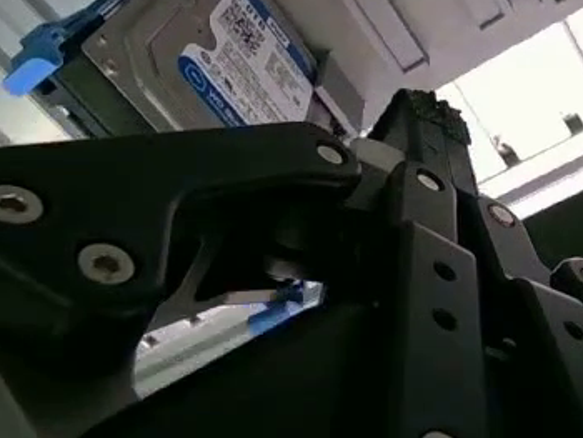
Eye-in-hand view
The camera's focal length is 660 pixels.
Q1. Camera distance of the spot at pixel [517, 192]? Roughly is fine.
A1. Around 37 cm.

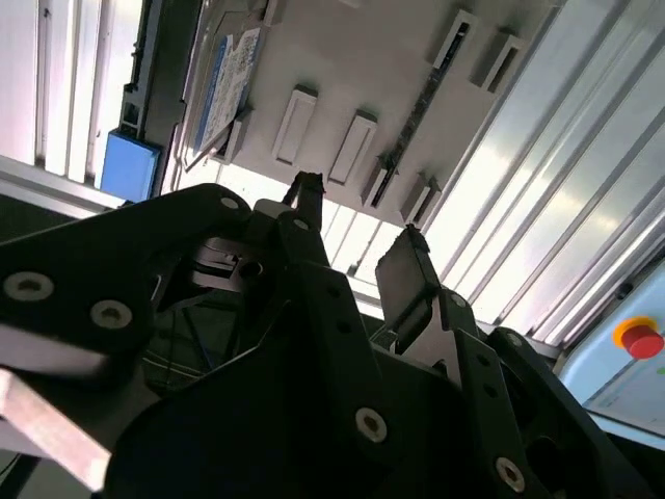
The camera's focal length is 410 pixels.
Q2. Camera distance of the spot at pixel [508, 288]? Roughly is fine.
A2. Around 39 cm.

